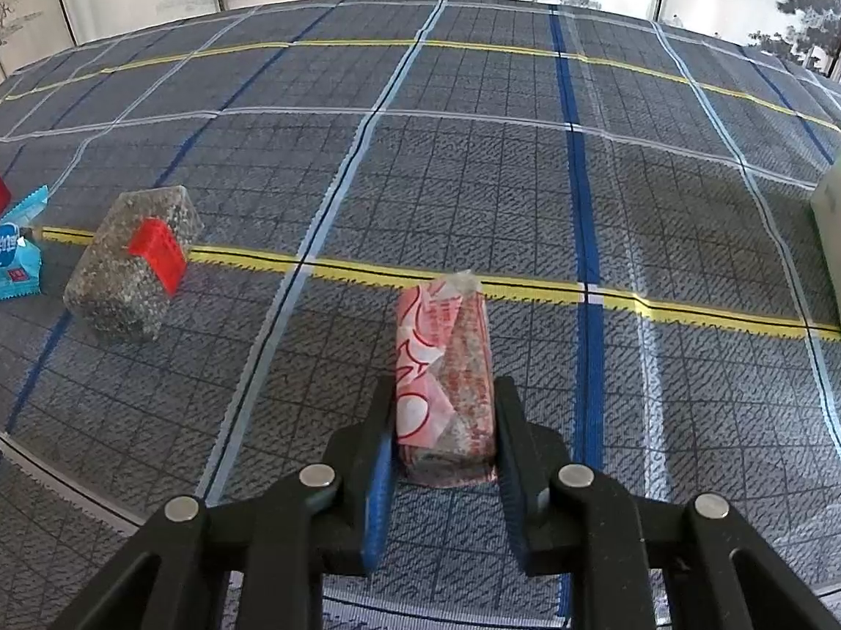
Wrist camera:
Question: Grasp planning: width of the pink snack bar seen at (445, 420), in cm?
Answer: 2.2 centimeters.

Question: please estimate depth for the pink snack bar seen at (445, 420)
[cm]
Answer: 9.6 centimeters.

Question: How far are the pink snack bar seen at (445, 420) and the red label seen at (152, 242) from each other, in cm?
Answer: 12.3 centimeters.

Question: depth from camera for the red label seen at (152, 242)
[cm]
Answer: 14.0 centimeters.

